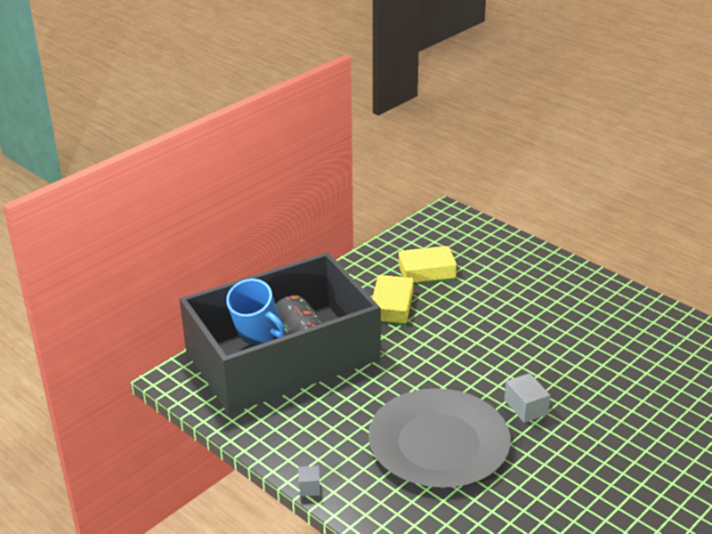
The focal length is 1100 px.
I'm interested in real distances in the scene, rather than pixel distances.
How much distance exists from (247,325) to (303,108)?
0.723 metres

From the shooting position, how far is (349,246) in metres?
2.806

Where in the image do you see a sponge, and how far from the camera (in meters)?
(393, 299), 2.093 meters

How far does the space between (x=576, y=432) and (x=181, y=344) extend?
99.7cm

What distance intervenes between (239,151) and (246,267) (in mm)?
301

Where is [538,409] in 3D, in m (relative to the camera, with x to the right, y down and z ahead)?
(0.310, 0.242, 1.863)

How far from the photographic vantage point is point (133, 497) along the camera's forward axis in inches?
101.03

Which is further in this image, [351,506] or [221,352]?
[221,352]

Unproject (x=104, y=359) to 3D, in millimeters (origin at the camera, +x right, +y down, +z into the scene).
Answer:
(-529, 194, 2318)

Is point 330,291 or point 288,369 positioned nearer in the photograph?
point 288,369

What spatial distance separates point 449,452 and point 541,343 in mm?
346

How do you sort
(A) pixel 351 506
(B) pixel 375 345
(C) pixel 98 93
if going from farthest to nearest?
(C) pixel 98 93 > (B) pixel 375 345 > (A) pixel 351 506

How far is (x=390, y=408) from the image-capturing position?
1875 mm

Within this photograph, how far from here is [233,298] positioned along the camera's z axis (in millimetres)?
1946

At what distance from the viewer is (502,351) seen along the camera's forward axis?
6.633 ft

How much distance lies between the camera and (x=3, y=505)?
8.945 feet

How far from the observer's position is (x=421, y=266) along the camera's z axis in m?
2.179

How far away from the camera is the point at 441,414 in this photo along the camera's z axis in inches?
73.98
